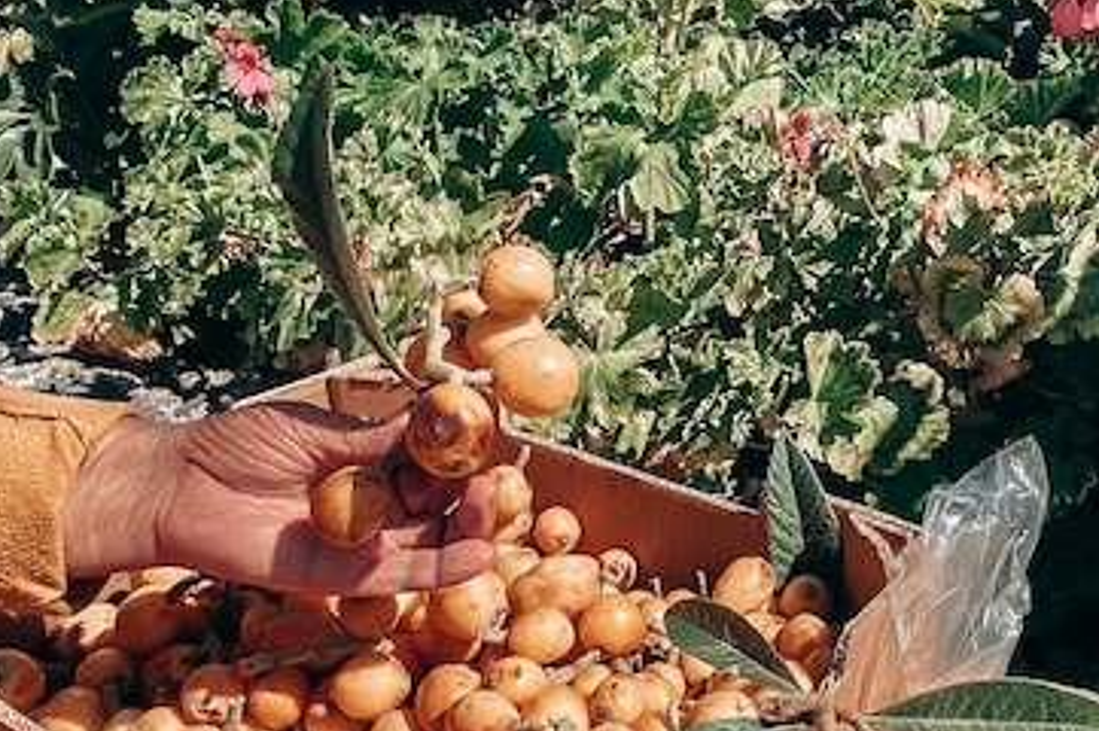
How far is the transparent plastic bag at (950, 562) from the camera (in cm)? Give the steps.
Edge pixels: (1032, 439), (843, 706)
True span ≈ 12.8 cm
Apparent span = √((1032 − 843)² + (706 − 439)²) = 327 px
Focal length ≈ 1500 px
Distance = focal length × true span ÷ apparent span = 1500 × 12.8 ÷ 327 = 58.7 cm
